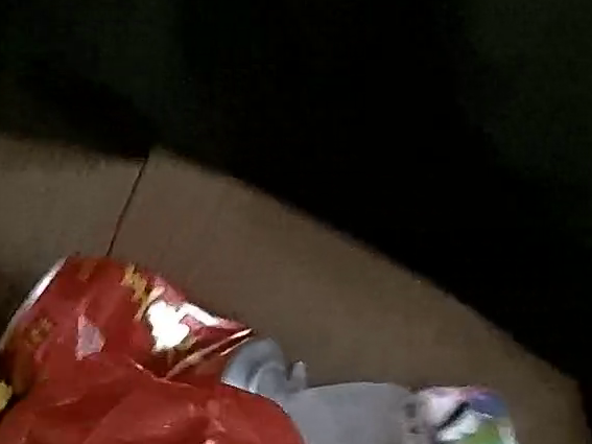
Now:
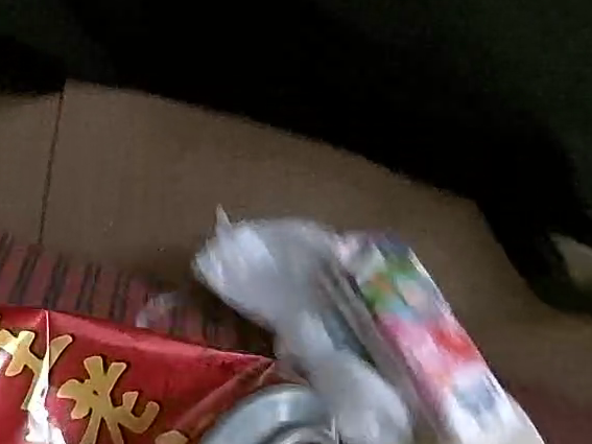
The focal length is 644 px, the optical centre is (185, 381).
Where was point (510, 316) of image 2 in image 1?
out of view
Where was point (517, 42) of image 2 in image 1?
out of view
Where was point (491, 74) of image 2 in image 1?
out of view
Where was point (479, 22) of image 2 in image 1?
out of view
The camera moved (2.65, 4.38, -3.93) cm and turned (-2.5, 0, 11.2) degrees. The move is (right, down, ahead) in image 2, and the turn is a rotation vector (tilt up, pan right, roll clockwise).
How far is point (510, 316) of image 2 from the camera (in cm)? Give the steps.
Same point in image 1: out of view, so can't triangulate
Estimated depth ≈ 32.6 cm
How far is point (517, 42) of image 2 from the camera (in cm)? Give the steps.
Same point in image 1: out of view, so can't triangulate
Estimated depth ≈ 21.4 cm
